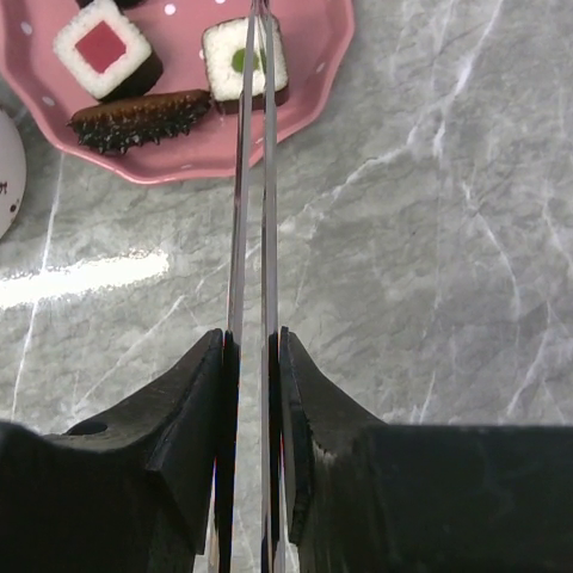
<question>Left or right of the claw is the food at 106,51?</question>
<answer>I'd say left.</answer>
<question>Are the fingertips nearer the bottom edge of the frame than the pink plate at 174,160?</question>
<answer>Yes.</answer>
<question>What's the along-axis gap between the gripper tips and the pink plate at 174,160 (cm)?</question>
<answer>About 14.0 cm along the axis.</answer>
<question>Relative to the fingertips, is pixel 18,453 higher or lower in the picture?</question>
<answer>Pixel 18,453 is lower in the picture.</answer>
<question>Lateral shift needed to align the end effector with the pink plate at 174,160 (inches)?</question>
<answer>For the pink plate at 174,160: 1.9 in left.</answer>
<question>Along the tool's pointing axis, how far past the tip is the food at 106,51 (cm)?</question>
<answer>Around 16.3 cm forward.</answer>
